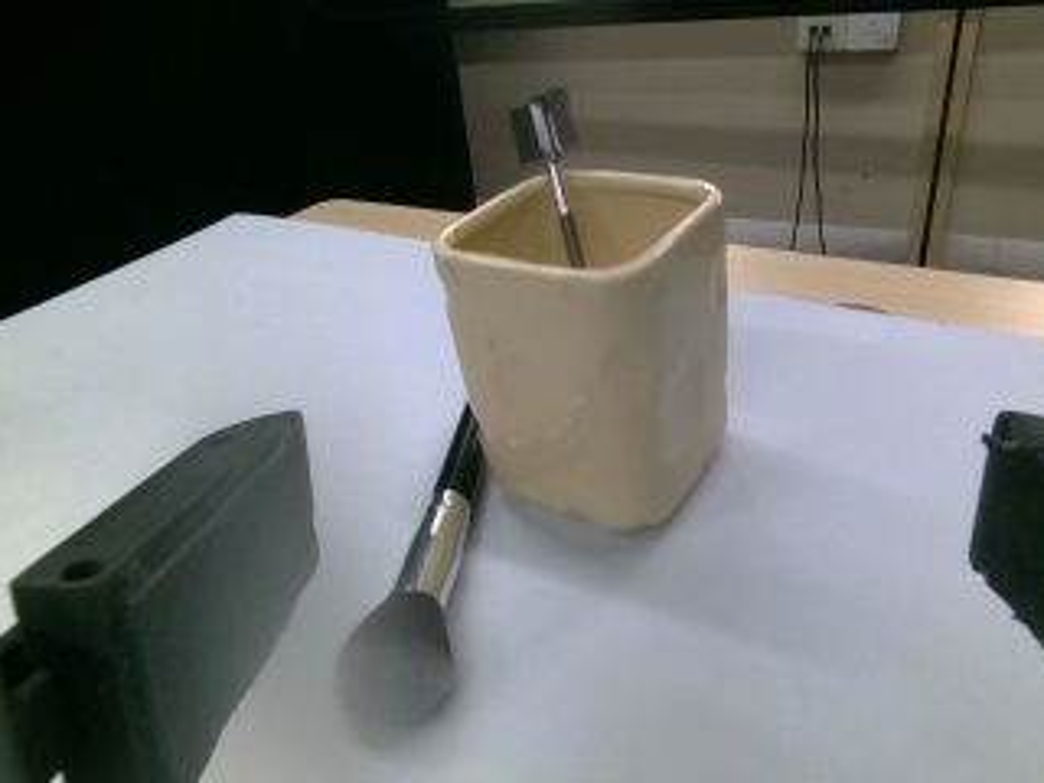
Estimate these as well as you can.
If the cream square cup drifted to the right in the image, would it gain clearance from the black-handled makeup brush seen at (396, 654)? yes
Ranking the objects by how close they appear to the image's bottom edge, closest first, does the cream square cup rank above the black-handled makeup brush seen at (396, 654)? no
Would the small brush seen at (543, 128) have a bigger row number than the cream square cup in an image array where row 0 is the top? no
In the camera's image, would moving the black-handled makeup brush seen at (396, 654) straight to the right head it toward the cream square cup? yes
